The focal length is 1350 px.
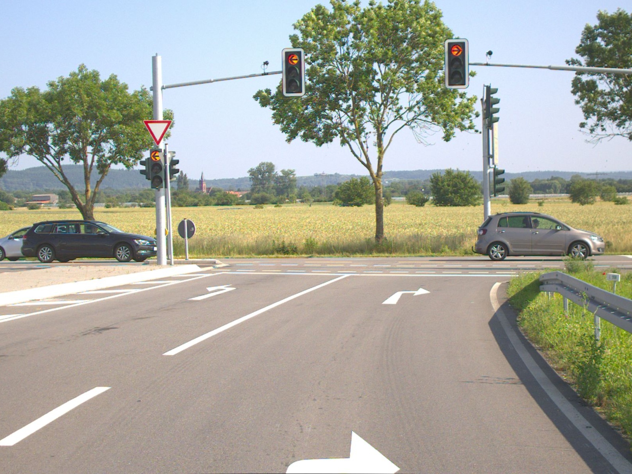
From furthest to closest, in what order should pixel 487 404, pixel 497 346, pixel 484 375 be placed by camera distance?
pixel 497 346, pixel 484 375, pixel 487 404

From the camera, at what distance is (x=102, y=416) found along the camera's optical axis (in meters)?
10.2

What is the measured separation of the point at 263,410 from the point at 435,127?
52930mm

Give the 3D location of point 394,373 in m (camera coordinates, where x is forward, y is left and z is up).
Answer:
(13.30, -0.77, -1.33)

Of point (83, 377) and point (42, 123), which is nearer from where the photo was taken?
point (83, 377)

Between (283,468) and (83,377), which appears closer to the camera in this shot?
(283,468)

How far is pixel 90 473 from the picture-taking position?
7926 mm

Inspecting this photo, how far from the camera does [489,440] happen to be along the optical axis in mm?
9321

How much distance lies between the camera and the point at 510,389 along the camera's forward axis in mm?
12264

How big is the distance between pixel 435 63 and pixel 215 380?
171 feet

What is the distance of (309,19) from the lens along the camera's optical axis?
60878 mm

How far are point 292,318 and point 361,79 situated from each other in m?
42.9

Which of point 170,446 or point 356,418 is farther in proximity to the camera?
point 356,418

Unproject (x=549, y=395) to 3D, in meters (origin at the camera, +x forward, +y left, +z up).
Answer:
(11.83, -2.03, -1.38)

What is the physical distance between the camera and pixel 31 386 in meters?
11.9

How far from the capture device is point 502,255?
43866mm

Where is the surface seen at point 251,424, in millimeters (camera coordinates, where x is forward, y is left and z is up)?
(9925, 478, -1361)

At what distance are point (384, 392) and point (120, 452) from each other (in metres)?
3.67

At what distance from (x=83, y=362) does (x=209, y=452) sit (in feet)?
18.1

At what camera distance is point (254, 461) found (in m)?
8.36

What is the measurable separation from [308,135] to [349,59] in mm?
5670

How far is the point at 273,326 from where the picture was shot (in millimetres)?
19216

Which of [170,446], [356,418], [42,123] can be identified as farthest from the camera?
[42,123]
